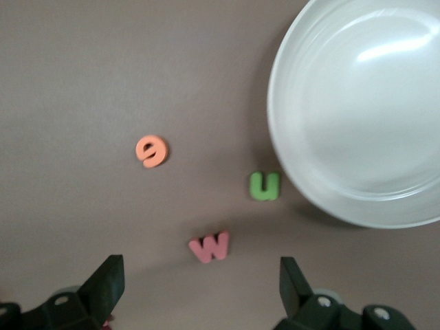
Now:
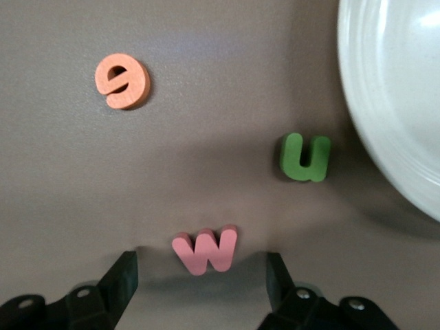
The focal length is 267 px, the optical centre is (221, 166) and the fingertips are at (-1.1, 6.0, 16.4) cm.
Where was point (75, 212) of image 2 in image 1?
[127, 230]
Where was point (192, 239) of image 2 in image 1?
[200, 240]
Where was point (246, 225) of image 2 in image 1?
[233, 229]
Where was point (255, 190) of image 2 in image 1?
[236, 208]
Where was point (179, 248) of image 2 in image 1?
[194, 247]
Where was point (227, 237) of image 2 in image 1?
[222, 238]
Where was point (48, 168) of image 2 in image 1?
[109, 204]
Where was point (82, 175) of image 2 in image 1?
[130, 207]
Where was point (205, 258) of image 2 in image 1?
[210, 252]
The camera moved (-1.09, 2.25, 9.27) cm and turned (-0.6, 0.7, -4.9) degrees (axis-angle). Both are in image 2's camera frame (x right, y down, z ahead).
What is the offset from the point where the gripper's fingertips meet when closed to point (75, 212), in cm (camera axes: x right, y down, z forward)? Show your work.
Same point in image 1: (127, 230)
Lens distortion: small
With the camera's turn undone = (127, 230) rotated by (0.6, -0.7, 4.9) degrees = (119, 219)
Parallax in x = 119 − 75 = 44 px
Pixels from centre = 119 − 221 = -102 px
Depth = (focal length × move right − pixels from centre × move ahead) ÷ parallax = (267 × (-1.09) − (-102) × 9.27) ÷ 44 = (-291.03 − (-945.54)) ÷ 44 = 654.51 ÷ 44 = 14.9 cm
Right of the camera = (x − centre x) × depth ÷ focal length = (75 − 221) × 14.9 ÷ 267 = -8.1 cm
Down from the camera = (y − centre y) × depth ÷ focal length = (212 − 166) × 14.9 ÷ 267 = 2.6 cm
Offset = (right, down, depth) − fingertips = (-8.1, 2.6, 14.9) − (-1.1, 6.0, 16.4) = (-7.0, -3.4, -1.5) cm
Would closing now pinch that exact spot? no
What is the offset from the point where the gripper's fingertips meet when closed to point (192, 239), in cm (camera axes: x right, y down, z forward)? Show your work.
Same point in image 1: (200, 240)
Lens distortion: small
With the camera's turn undone = (200, 240) rotated by (0.6, -0.7, 4.9) degrees = (191, 235)
Parallax in y = 235 − 239 = -4 px, too small to triangulate
Depth ≈ 15.2 cm
Right of the camera = (x − centre x) × depth ÷ focal length = (192 − 221) × 15.2 ÷ 267 = -1.7 cm
Down from the camera = (y − centre y) × depth ÷ focal length = (239 − 166) × 15.2 ÷ 267 = 4.2 cm
Offset = (right, down, depth) − fingertips = (-1.7, 4.2, 15.2) − (-1.1, 6.0, 16.4) = (-0.6, -1.8, -1.2) cm
Would closing now pinch that exact spot? no
